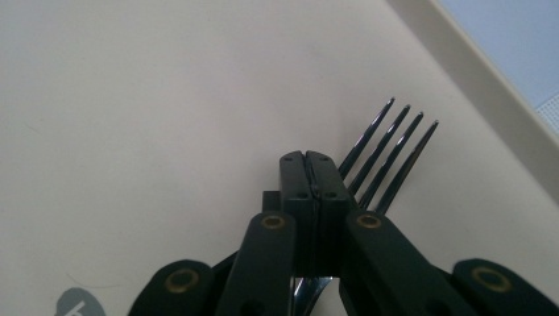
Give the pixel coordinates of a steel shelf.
I'd need a view that shows the steel shelf, and this one doesn't.

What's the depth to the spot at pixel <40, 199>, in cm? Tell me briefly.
It's 11.7 cm away.

